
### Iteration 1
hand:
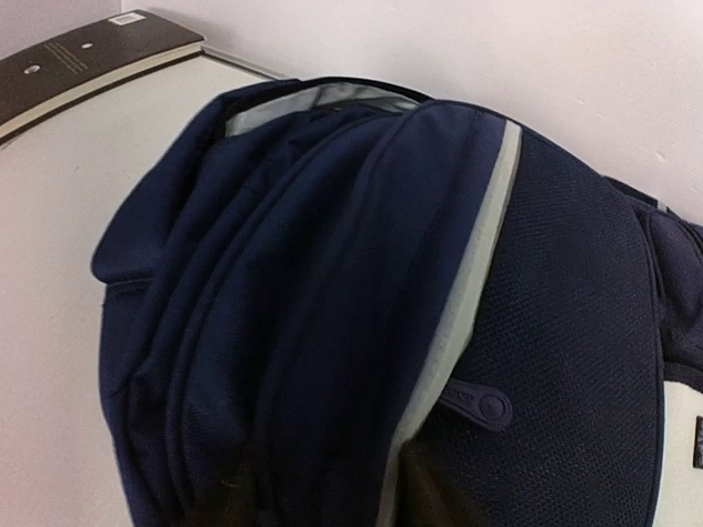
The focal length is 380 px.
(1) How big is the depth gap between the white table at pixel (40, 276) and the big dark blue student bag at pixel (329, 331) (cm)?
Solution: From the camera, the white table at pixel (40, 276) is more distant than the big dark blue student bag at pixel (329, 331) by 4.5 cm.
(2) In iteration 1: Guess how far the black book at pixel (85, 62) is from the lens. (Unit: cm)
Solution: The black book at pixel (85, 62) sits 24.5 cm from the camera.
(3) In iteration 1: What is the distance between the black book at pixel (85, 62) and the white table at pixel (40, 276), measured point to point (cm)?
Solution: Straight-line distance, the black book at pixel (85, 62) to the white table at pixel (40, 276): 21.7 cm.

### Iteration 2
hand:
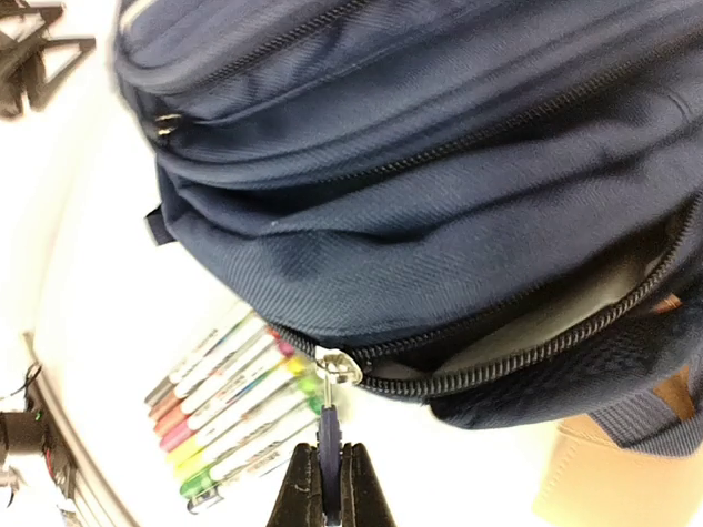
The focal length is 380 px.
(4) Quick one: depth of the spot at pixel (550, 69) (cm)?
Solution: The picture puts the spot at pixel (550, 69) at a depth of 6.9 cm.
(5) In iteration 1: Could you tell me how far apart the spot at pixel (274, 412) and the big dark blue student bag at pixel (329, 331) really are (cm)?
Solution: Straight-line distance, the spot at pixel (274, 412) to the big dark blue student bag at pixel (329, 331): 2.7 cm.
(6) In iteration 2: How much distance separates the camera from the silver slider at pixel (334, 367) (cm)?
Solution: The depth of the silver slider at pixel (334, 367) is 9.0 cm.

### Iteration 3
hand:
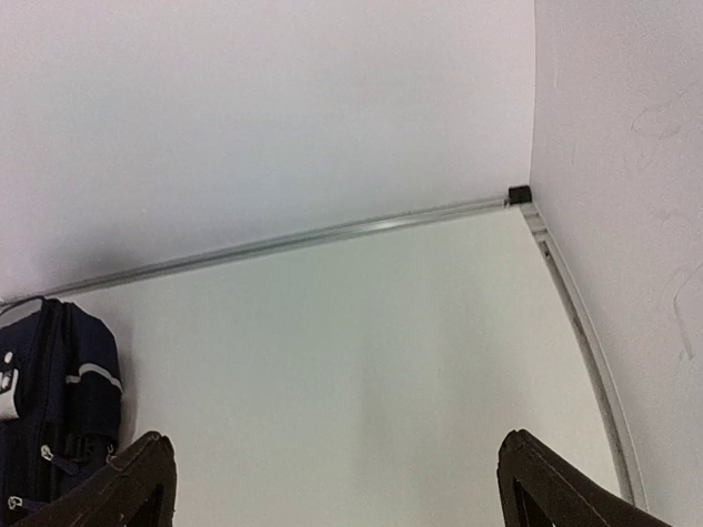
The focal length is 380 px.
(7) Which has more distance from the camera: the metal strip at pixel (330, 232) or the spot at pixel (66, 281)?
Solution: Given the spot at pixel (66, 281) and the metal strip at pixel (330, 232), the farther one from the lens is the spot at pixel (66, 281).
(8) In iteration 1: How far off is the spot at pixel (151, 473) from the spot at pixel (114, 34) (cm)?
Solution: The segment joining the spot at pixel (114, 34) and the spot at pixel (151, 473) has a length of 38.9 cm.
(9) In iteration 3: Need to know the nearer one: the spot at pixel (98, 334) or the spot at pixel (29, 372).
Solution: Comparing how far the spot at pixel (98, 334) and the spot at pixel (29, 372) are from the camera, the nearer is the spot at pixel (29, 372).
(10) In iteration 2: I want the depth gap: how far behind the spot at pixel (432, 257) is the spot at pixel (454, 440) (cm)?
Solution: Along the optical axis, the spot at pixel (454, 440) lies beyond the spot at pixel (432, 257) by 8.1 cm.
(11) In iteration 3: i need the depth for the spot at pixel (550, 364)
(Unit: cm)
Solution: The camera sees the spot at pixel (550, 364) at a depth of 30.9 cm.
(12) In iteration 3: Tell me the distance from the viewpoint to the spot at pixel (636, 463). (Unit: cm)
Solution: The distance from the camera to the spot at pixel (636, 463) is 22.4 cm.
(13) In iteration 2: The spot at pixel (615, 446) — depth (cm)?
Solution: The spot at pixel (615, 446) appears at a camera distance of 11.2 cm.
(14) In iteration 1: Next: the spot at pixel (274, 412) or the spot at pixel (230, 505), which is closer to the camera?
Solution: In the depth comparison of the spot at pixel (274, 412) and the spot at pixel (230, 505), the closer one is the spot at pixel (230, 505).
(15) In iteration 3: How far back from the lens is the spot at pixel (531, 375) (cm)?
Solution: The spot at pixel (531, 375) is at a depth of 30.8 cm.
